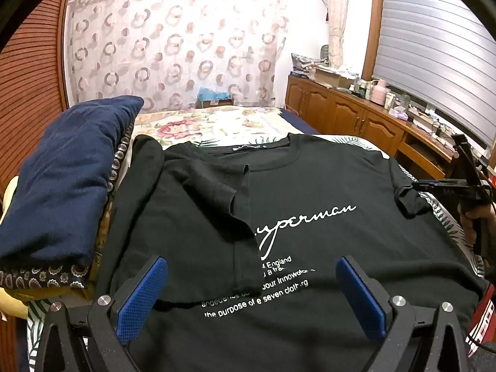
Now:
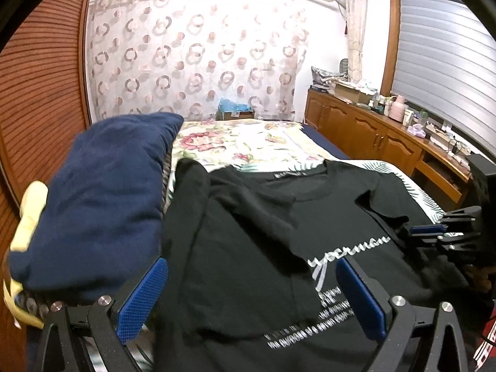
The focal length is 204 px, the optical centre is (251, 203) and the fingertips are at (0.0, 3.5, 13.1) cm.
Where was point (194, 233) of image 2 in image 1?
[141, 203]
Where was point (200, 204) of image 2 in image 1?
[149, 176]
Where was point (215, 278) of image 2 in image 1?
[157, 245]
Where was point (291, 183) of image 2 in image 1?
[249, 155]
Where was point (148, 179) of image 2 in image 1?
[97, 151]
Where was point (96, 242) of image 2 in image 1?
[46, 207]
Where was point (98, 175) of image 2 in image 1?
[56, 153]
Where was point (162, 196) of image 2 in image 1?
[110, 168]
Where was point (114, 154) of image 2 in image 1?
[73, 134]
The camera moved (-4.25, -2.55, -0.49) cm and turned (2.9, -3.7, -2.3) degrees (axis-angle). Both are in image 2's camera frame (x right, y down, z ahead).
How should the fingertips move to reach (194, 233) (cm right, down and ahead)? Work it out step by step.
Match in image 1: (141, 203)
Lens distortion: too large to triangulate
Depth ≈ 19.1 cm
Right of the camera ≈ -5.5 cm
Down from the camera ≈ 2.9 cm
Offset = (right, down, depth) − fingertips = (-5.5, 2.9, 19.1) − (0.0, 3.5, 13.1) = (-5.5, -0.6, 6.0) cm
Would the fingertips close on that exact spot? no
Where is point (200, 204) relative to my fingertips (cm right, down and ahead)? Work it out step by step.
Match in image 1: (149, 176)
Lens distortion: too large to triangulate
Depth ≈ 22.2 cm
Right of the camera = (x − centre x) × depth / focal length = (200 − 251) × 22.2 / 204 = -5.5 cm
Down from the camera = (y − centre y) × depth / focal length = (204 − 203) × 22.2 / 204 = 0.1 cm
Offset = (right, down, depth) − fingertips = (-5.5, 0.1, 22.2) − (0.0, 3.5, 13.1) = (-5.5, -3.4, 9.1) cm
Would the fingertips close on that exact spot? no
